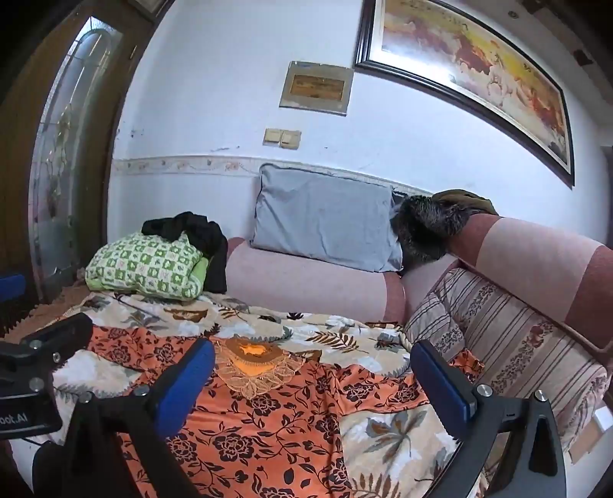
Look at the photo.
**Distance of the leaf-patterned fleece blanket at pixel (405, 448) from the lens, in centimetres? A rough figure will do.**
34cm

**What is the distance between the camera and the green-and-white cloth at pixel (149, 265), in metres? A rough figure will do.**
0.68m

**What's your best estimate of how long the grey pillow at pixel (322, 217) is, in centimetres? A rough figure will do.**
59cm

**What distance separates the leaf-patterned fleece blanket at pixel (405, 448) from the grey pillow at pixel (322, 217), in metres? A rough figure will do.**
0.85m

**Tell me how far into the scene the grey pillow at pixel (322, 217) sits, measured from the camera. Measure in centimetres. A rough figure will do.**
95cm

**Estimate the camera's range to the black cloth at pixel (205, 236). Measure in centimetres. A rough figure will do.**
86cm

